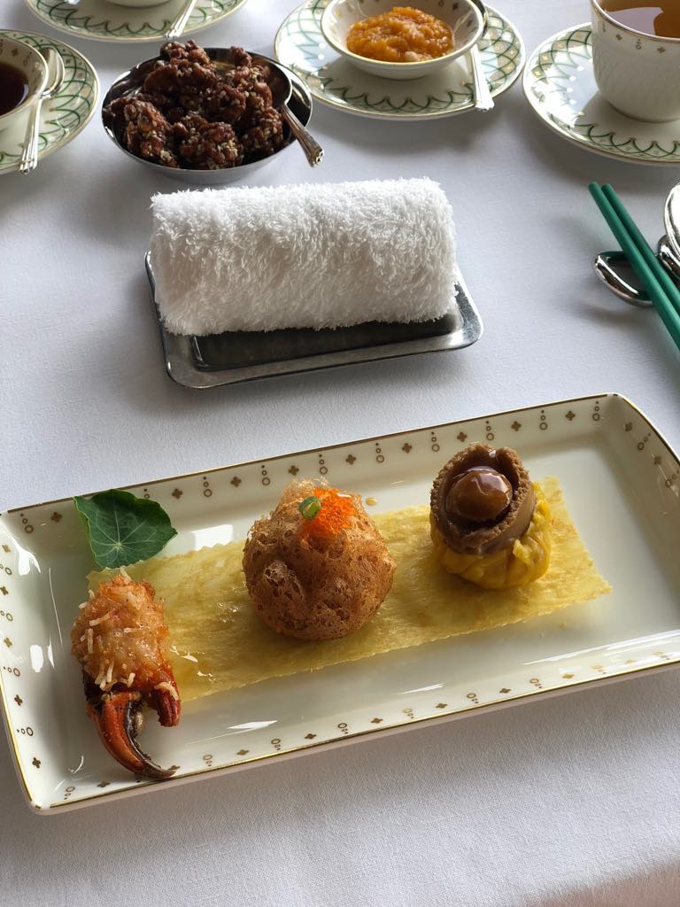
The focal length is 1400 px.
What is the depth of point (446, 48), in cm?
79.2
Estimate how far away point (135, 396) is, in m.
0.66
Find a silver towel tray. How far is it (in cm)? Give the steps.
Position in the image: (307, 344)
Edge pixels: (166, 358), (482, 329)
Size in pixels = √((482 − 166)² + (358 − 329)²) = 317 px
Real size ≈ 15.0 cm
Depth = focal length × real size ÷ size in pixels = 1400 × 15.0 ÷ 317 = 66.2 cm
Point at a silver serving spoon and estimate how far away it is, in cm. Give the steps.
Position in the image: (35, 109)
Edge pixels: (23, 173), (57, 51)
Size in pixels = √((57 − 23)² + (173 − 51)²) = 127 px
Real size ≈ 6.6 cm
Depth = focal length × real size ÷ size in pixels = 1400 × 6.6 ÷ 127 = 72.8 cm
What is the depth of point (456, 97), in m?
0.79
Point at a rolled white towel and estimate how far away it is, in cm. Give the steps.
Position in the image: (303, 255)
Edge pixels: (153, 263), (452, 250)
Size in pixels = √((452 − 153)² + (263 − 250)²) = 299 px
Real size ≈ 13.9 cm
Depth = focal length × real size ÷ size in pixels = 1400 × 13.9 ÷ 299 = 65.1 cm
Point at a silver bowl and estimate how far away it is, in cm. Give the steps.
Position in the image: (218, 174)
Edge pixels: (102, 120), (305, 125)
Size in pixels = √((305 − 102)² + (125 − 120)²) = 203 px
Real size ≈ 10.8 cm
Depth = focal length × real size ÷ size in pixels = 1400 × 10.8 ÷ 203 = 74.5 cm
